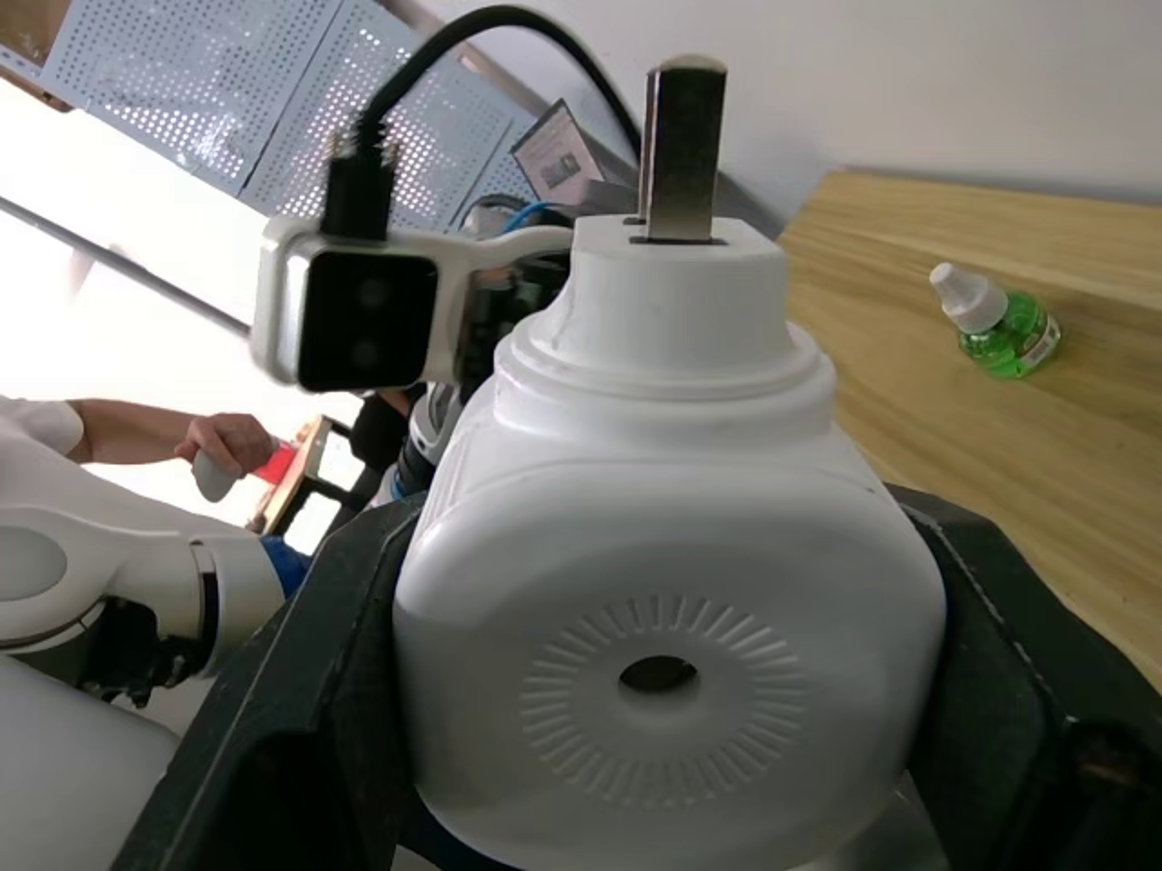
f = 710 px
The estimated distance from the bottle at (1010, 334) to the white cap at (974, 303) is 3 cm.
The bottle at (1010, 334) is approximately 5 cm in width.
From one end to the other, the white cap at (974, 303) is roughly 5 cm.
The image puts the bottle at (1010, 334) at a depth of 42 cm.
